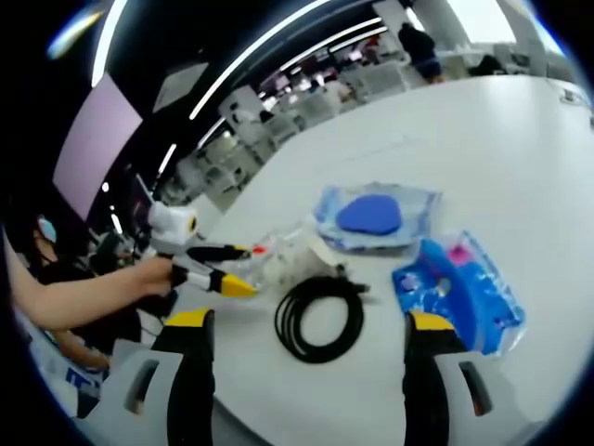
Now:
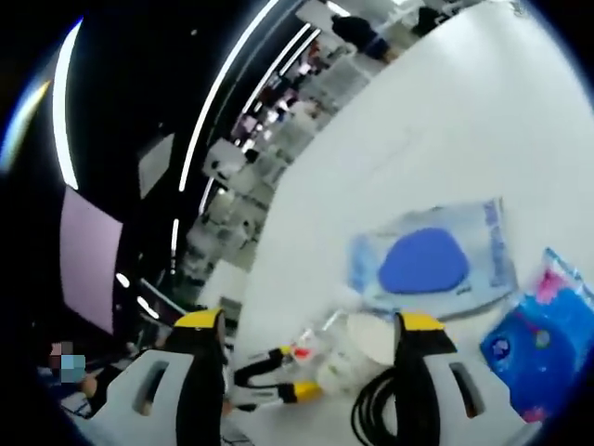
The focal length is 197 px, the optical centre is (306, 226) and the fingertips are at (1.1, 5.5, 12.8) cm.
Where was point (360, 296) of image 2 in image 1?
[319, 225]
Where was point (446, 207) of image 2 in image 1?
[402, 187]
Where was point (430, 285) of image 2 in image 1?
[370, 229]
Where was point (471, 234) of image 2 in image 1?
[412, 206]
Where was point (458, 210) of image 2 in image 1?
[409, 190]
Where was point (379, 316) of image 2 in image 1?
[325, 240]
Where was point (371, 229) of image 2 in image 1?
[344, 186]
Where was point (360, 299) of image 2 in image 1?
[318, 227]
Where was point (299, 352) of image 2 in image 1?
[257, 249]
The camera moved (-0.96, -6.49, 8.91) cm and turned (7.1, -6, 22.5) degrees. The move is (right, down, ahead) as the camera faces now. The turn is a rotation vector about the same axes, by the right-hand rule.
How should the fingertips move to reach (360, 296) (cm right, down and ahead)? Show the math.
Match in image 1: (319, 225)
Lens distortion: too large to triangulate
Depth ≈ 24.6 cm
Right of the camera ≈ 7.3 cm
Down from the camera ≈ 9.4 cm
From the fingertips = (right, down, depth) - fingertips = (7.3, 9.4, 24.6) - (1.1, 5.5, 12.8) = (6.2, 3.9, 11.8) cm
Is that point where the fingertips would close? no
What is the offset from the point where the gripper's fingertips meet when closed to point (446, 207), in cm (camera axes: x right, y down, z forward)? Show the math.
Match in image 1: (402, 187)
Lens distortion: too large to triangulate
Depth ≈ 17.9 cm
Right of the camera ≈ 15.7 cm
Down from the camera ≈ -2.1 cm
From the fingertips = (right, down, depth) - fingertips = (15.7, -2.1, 17.9) - (1.1, 5.5, 12.8) = (14.6, -7.6, 5.1) cm
Is that point where the fingertips would close? no
